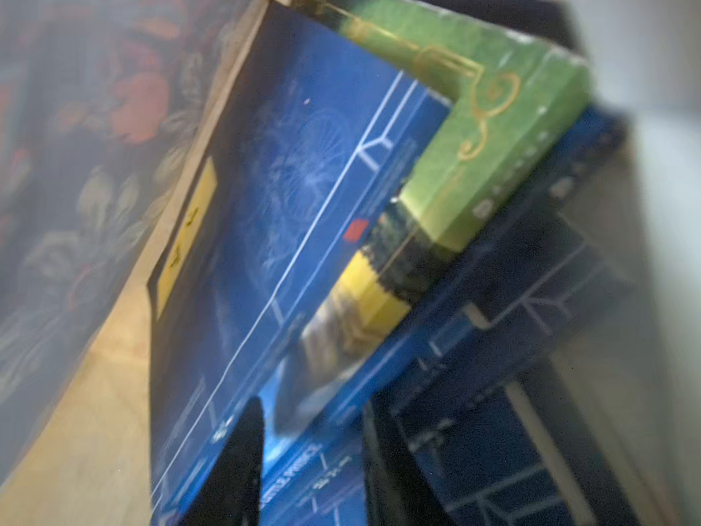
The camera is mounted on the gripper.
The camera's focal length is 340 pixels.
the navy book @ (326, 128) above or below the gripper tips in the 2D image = above
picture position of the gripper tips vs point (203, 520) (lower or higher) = higher
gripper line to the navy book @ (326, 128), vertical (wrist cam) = 6 cm up
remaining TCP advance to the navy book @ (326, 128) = 4 cm
